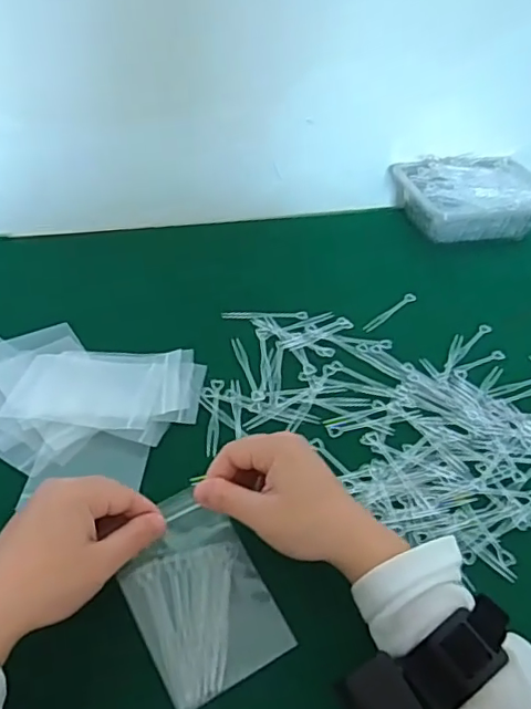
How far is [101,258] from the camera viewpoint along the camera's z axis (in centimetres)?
67.3

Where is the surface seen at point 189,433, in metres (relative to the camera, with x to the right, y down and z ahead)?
(-0.062, 0.064, 0.504)

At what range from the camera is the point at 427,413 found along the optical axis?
1.768ft

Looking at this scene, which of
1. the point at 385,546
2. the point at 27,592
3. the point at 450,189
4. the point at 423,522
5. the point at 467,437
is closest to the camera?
the point at 27,592

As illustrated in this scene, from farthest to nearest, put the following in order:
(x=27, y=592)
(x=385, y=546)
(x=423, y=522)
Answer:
(x=423, y=522), (x=385, y=546), (x=27, y=592)

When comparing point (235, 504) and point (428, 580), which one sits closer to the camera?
point (428, 580)

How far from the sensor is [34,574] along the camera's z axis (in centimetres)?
34.0

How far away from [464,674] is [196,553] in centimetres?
17.3

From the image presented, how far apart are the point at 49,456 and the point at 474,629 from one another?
1.045 feet

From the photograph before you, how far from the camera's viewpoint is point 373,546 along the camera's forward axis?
0.371 metres

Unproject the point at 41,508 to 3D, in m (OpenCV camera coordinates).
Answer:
(-0.129, 0.088, 0.355)

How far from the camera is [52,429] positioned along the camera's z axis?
486mm

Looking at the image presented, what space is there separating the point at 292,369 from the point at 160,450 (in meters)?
0.147

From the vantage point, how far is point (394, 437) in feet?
1.695

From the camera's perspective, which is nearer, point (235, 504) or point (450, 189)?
point (235, 504)

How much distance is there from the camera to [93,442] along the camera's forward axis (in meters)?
0.490

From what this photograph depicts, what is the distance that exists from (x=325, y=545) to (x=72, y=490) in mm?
154

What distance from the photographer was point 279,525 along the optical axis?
1.239ft

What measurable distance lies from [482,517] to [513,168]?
495 mm

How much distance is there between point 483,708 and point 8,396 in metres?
0.405

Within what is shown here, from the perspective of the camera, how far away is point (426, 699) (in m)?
0.337

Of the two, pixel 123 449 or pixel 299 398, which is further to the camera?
pixel 299 398

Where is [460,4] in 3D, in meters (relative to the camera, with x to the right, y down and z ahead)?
(0.239, -0.429, 0.767)
